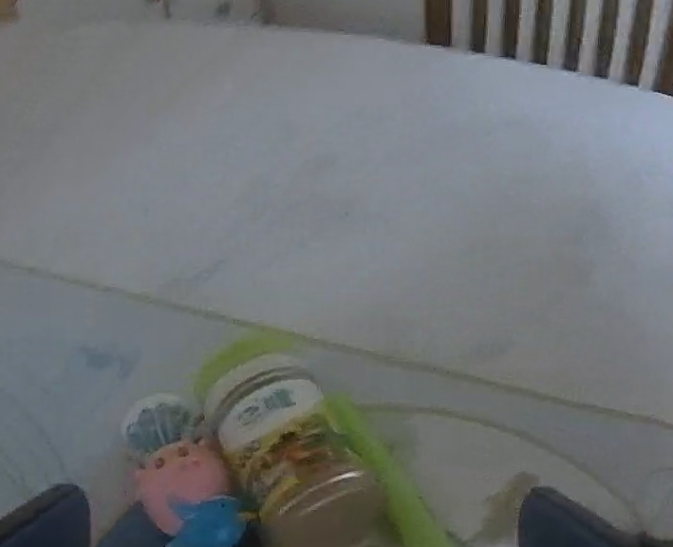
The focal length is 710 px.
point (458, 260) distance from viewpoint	36 centimeters
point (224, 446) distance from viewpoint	25 centimeters
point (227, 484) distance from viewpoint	24 centimeters
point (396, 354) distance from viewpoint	32 centimeters
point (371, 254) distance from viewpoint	36 centimeters
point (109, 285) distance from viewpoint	36 centimeters
